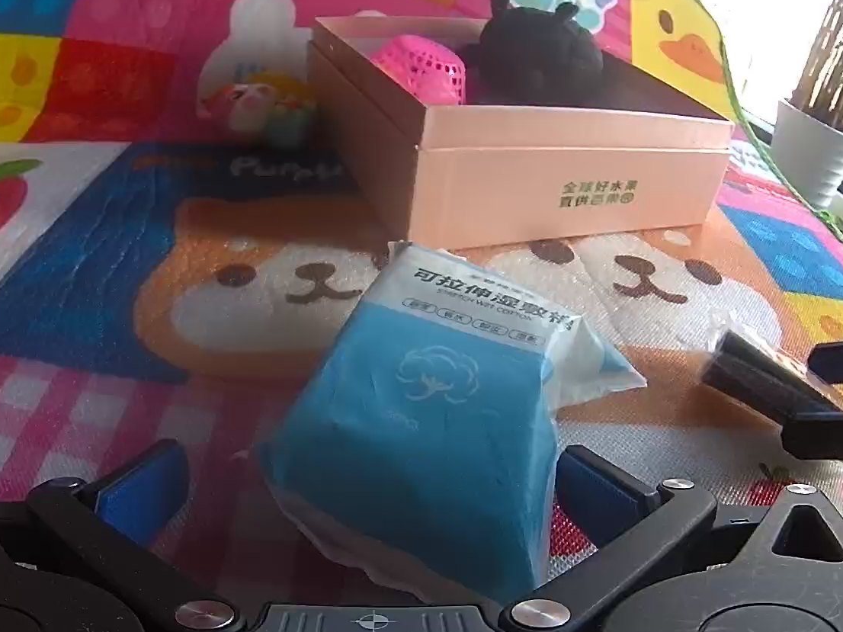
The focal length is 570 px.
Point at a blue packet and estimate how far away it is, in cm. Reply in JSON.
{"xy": [414, 460], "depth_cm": 10.8}
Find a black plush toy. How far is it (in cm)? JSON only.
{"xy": [532, 57], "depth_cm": 32.4}
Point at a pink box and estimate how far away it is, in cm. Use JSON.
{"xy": [447, 178], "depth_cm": 22.6}
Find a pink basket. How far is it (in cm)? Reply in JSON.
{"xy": [418, 64], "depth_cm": 31.0}
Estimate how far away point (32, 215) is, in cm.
25.7
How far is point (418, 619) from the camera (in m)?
0.06
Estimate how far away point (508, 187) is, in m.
0.24
